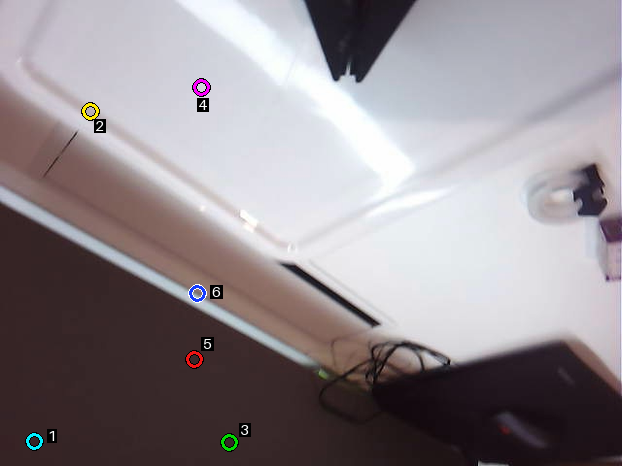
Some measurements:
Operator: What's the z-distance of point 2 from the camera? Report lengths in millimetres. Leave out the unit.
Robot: 335
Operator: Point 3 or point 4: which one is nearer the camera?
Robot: point 4
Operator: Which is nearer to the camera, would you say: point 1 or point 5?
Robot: point 1
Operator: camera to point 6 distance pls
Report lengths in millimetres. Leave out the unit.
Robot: 518
